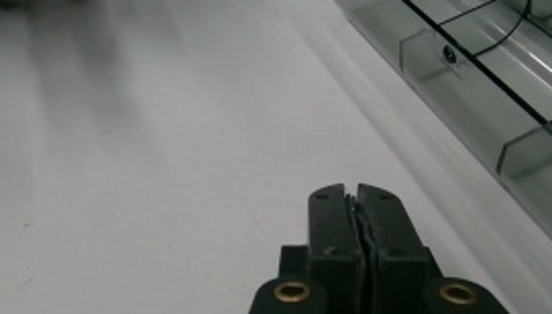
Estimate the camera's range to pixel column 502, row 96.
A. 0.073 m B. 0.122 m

B

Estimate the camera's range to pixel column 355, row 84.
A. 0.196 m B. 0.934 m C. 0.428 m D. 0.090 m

A

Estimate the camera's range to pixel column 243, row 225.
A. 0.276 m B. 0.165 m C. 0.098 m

B

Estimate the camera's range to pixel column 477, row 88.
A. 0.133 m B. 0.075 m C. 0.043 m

A

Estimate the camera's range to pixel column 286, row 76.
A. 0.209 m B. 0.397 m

A

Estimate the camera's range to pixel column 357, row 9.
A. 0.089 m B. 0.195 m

B

